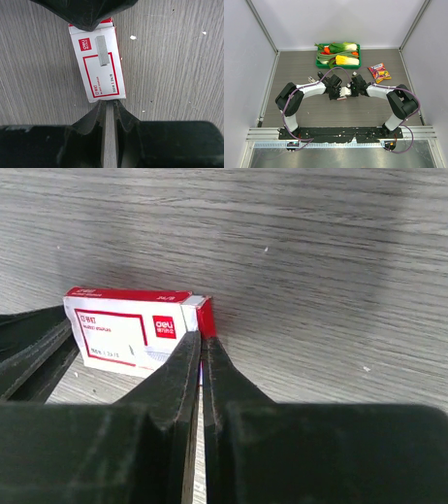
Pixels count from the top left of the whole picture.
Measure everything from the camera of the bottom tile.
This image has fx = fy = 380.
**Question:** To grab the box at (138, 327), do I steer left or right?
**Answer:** left

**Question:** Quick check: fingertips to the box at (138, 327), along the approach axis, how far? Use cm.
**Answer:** 1.1

